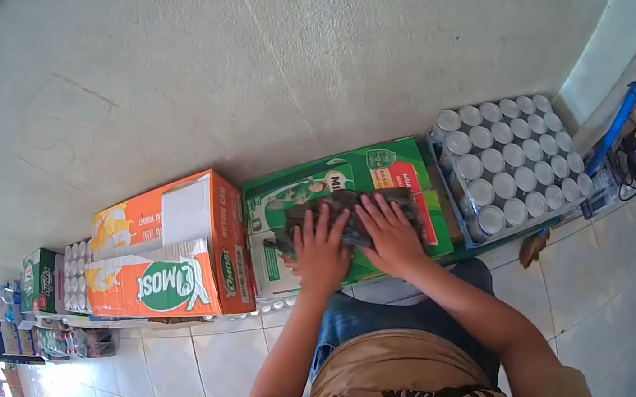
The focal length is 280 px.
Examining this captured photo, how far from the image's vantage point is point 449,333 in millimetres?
356

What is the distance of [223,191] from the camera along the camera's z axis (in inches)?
20.23

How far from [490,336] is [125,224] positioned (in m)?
0.74

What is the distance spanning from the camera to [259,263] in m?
0.53

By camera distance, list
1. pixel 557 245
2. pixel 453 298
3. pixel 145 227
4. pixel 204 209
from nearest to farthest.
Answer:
pixel 453 298 → pixel 204 209 → pixel 145 227 → pixel 557 245

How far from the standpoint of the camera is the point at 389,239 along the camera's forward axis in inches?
18.51

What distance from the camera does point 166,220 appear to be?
0.47 m

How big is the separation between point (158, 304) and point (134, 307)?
8.0 centimetres

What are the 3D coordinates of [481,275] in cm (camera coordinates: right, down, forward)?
(47.6, 22.0, 68.1)

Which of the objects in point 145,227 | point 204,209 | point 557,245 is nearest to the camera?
point 204,209

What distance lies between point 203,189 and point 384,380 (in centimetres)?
42.8

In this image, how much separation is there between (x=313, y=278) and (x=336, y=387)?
19.6 cm

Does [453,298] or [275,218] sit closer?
[453,298]

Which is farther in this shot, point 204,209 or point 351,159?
point 351,159

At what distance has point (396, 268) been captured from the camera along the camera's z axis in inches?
17.35

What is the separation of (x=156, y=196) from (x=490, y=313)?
64.9 cm

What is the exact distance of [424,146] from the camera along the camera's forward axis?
0.60 m

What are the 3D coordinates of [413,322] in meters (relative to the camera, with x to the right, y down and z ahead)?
(0.159, 0.209, 0.412)

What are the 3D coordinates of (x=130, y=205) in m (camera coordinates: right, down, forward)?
(-0.423, 0.011, 0.519)

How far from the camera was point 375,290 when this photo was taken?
1.03 meters

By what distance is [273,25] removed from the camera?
278mm

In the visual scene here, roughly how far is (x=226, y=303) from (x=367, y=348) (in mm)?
235

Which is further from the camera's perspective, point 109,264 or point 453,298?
point 109,264
